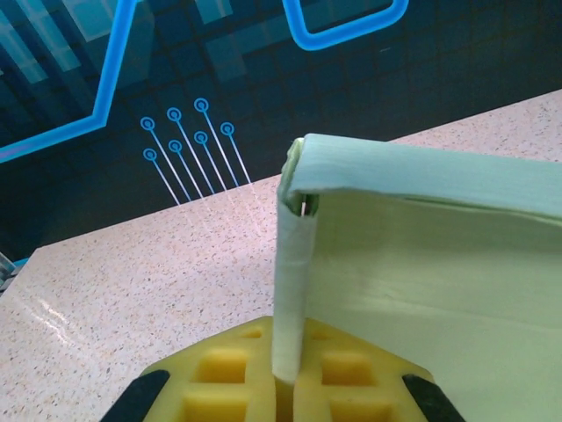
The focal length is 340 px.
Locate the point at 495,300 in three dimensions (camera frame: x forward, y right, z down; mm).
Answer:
(118, 75, 31)

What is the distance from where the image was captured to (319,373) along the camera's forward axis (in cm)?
6.5

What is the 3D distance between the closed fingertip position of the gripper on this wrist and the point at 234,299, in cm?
24.4

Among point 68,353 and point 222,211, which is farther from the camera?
point 222,211

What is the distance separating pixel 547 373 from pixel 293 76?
369 millimetres

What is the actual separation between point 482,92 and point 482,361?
16.23 inches

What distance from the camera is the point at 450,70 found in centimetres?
41.3

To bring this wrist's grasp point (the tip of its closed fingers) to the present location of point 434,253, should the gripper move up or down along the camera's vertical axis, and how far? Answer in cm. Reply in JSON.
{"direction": "up", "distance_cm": 1.9}

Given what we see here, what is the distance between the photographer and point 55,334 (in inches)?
14.39

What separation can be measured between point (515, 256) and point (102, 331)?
0.368 m

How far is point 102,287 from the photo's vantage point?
0.406 m

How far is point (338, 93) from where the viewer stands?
0.422m

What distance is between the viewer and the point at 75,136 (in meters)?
0.434

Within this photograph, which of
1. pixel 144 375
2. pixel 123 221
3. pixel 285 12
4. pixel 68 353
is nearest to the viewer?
pixel 144 375

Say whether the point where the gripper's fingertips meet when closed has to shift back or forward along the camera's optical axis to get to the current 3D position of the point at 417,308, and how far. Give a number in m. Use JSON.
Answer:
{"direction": "forward", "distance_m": 0.029}

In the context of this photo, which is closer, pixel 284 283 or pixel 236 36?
pixel 284 283

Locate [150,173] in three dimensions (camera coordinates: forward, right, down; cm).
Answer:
(47.0, -18.0, -5.1)

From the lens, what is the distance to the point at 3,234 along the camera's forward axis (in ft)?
1.692

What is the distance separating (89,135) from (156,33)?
15.9 centimetres

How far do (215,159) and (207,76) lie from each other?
0.109 m

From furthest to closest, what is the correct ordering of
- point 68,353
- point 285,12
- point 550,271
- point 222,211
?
point 222,211
point 285,12
point 68,353
point 550,271

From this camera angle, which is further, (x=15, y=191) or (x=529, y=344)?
(x=15, y=191)

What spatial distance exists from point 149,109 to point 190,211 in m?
0.143

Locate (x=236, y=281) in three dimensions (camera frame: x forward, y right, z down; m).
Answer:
(0.344, -0.045, 0.072)

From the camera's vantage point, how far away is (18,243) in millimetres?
528

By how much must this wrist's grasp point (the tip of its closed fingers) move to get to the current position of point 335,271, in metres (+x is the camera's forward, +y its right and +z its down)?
(0.030, 0.018, -0.013)

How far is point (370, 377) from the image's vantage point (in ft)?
0.214
